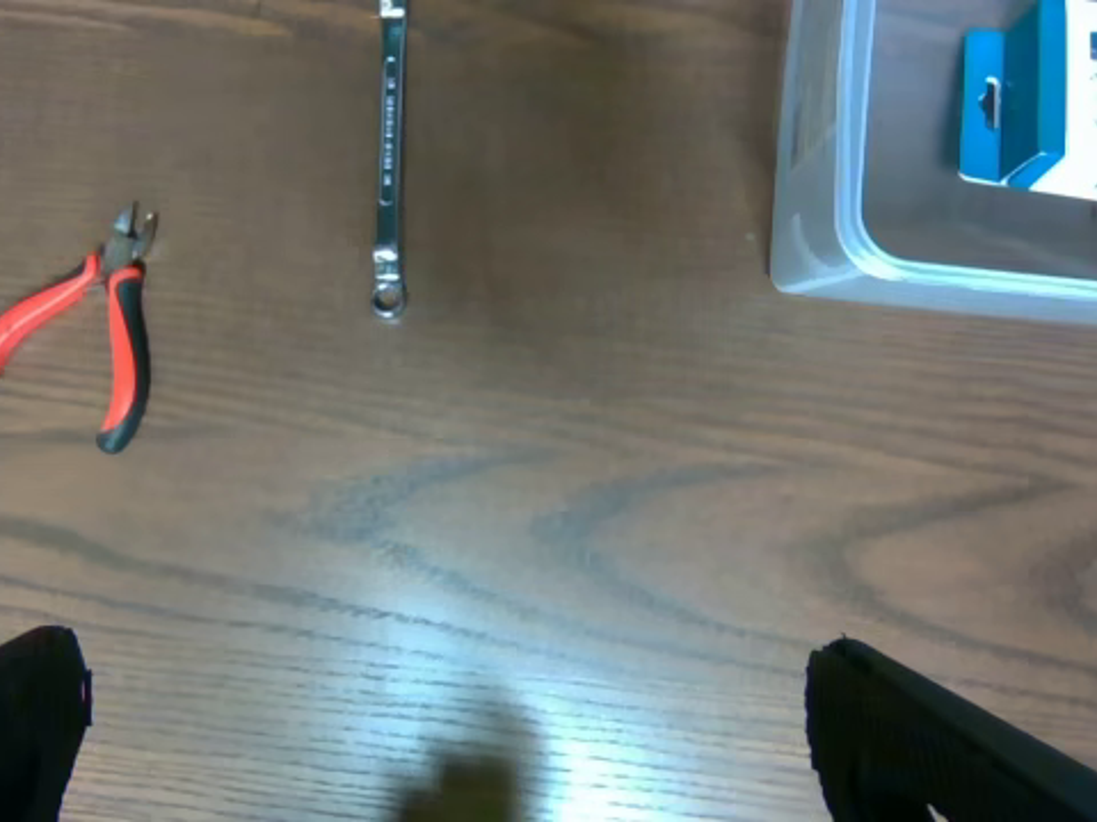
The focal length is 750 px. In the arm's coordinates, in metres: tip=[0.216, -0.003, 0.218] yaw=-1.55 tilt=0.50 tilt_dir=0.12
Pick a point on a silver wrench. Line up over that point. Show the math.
Silver wrench: pixel (389, 286)
Going straight down, the gripper lands at: (474, 512)
Gap right in the image ≈ -0.037 m
Gap up in the image ≈ 0.098 m
Image right, in the arm's axes = (cos(yaw), sin(yaw)) = (cos(-1.55), sin(-1.55)) = (0.021, -1.000)
Image up, in the arm's axes = (-sin(yaw), cos(yaw)) = (1.000, 0.021)
Move = gap right × image right + gap up × image up = -0.037 × (0.021, -1.000) + 0.098 × (1.000, 0.021) = (0.097, 0.039) m
Goal = tip + move = (0.216, -0.003) + (0.097, 0.039) = (0.313, 0.036) m
Length of the move = √(0.097² + 0.039²) = 0.105 m
Lined up already (within 0.02 m)? 0.105 ≥ 0.02, so no
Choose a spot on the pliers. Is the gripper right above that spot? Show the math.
Pliers: pixel (110, 270)
Going straight down, the gripper lands at: (474, 512)
Gap right in the image ≈ -0.164 m
Gap up in the image ≈ 0.105 m
Image right, in the arm's axes = (cos(yaw), sin(yaw)) = (cos(-1.55), sin(-1.55)) = (0.021, -1.000)
Image up, in the arm's axes = (-sin(yaw), cos(yaw)) = (1.000, 0.021)
Move = gap right × image right + gap up × image up = -0.164 × (0.021, -1.000) + 0.105 × (1.000, 0.021) = (0.102, 0.166) m
Goal = tip + move = (0.216, -0.003) + (0.102, 0.166) = (0.318, 0.163) m
Length of the move = √(0.102² + 0.166²) = 0.195 m
Lined up (within 0.02 m)? 0.195 ≥ 0.02, so no
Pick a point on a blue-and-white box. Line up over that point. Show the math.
Blue-and-white box: pixel (1070, 76)
Going straight down, the gripper lands at: (474, 512)
Gap right in the image ≈ 0.221 m
Gap up in the image ≈ 0.167 m
Image right, in the arm's axes = (cos(yaw), sin(yaw)) = (cos(-1.55), sin(-1.55)) = (0.021, -1.000)
Image up, in the arm's axes = (-sin(yaw), cos(yaw)) = (1.000, 0.021)
Move = gap right × image right + gap up × image up = 0.221 × (0.021, -1.000) + 0.167 × (1.000, 0.021) = (0.172, -0.217) m
Goal = tip + move = (0.216, -0.003) + (0.172, -0.217) = (0.388, -0.220) m
Length of the move = √(0.172² + (-0.217)²) = 0.277 m
Lined up already (within 0.02 m)? 0.277 ≥ 0.02, so no
